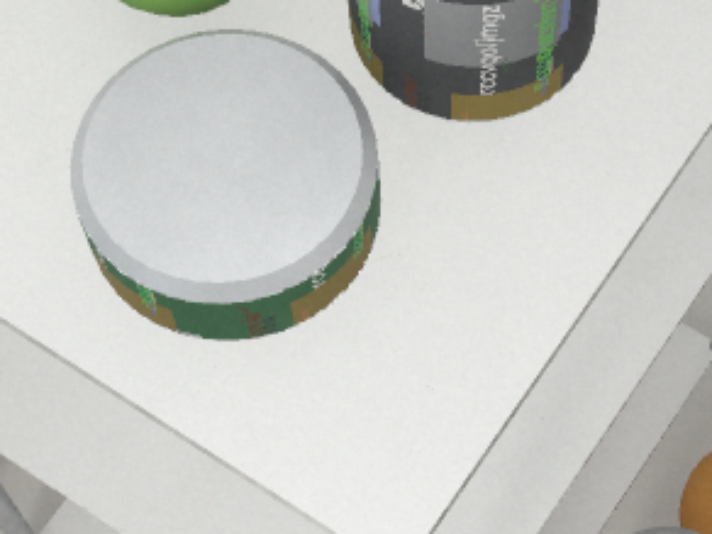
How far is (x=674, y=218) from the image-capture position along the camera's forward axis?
0.772 m

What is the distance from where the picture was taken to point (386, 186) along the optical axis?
0.562m

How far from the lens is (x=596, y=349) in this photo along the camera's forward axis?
2.460 feet

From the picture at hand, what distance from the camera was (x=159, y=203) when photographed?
52.3cm

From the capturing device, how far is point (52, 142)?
0.573 metres

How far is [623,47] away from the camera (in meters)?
0.579

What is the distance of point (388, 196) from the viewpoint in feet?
1.840
